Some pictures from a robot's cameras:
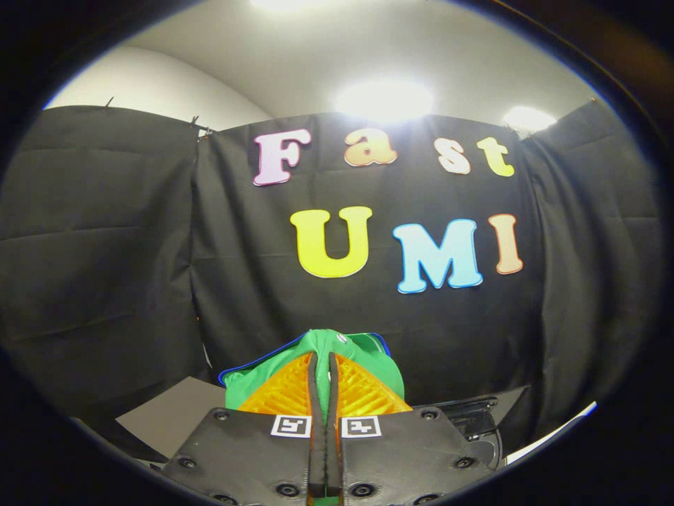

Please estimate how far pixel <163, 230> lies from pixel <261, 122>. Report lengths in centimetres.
~73.6 cm
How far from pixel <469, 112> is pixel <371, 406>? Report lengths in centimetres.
~162.0 cm
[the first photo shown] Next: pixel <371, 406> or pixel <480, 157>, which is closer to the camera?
pixel <371, 406>
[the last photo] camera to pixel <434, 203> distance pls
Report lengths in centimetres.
~87.0 cm
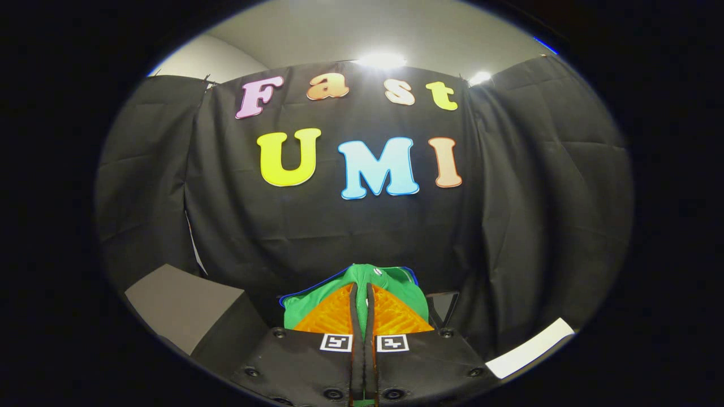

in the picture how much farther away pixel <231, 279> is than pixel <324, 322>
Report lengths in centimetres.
~67.8 cm
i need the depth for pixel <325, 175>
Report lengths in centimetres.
~81.9 cm
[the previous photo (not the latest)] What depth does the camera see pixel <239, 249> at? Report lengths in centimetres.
~88.2 cm
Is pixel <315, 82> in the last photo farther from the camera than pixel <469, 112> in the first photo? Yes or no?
no
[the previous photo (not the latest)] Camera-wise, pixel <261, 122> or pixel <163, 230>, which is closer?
pixel <163, 230>
